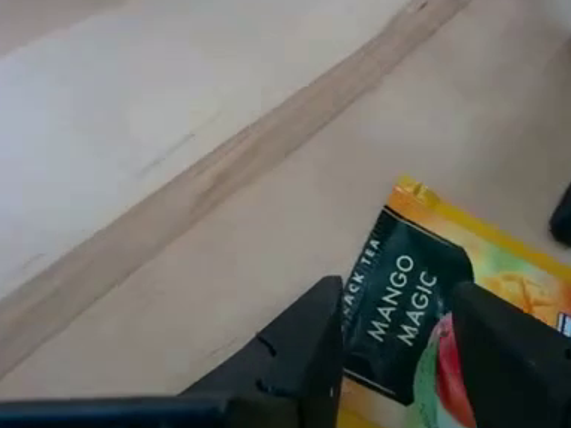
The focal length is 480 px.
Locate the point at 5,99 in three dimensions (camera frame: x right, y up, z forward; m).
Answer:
(-0.059, 0.024, 0.112)

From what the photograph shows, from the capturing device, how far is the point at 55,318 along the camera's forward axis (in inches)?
3.89

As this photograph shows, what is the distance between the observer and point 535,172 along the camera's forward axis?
5.62 inches

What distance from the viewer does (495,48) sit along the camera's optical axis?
0.159 m

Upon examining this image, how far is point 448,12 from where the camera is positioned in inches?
6.26

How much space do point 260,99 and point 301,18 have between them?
3.2cm

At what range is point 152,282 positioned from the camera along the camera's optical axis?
0.345 ft

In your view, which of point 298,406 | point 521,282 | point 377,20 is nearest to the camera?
point 298,406

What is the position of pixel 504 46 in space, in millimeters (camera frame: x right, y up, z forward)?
(77, 59, 161)

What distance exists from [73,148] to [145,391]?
5.4 cm

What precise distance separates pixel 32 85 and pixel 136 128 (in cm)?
2.3

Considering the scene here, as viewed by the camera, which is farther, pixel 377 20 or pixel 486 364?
pixel 377 20

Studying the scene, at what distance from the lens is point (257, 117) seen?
0.126 m

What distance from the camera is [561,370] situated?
2.41 inches

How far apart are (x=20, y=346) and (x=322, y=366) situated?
0.188 feet

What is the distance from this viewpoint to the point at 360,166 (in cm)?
12.8

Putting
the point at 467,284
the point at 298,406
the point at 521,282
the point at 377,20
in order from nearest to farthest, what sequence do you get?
1. the point at 298,406
2. the point at 467,284
3. the point at 521,282
4. the point at 377,20

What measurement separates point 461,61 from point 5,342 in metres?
0.142

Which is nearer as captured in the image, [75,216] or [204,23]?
[75,216]

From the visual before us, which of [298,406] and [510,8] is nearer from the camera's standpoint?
[298,406]

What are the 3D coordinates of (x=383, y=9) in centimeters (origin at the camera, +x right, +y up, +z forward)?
(3.2, 6.5, 15.2)

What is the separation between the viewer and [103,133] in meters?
0.115

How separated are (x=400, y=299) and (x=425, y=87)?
0.068 meters
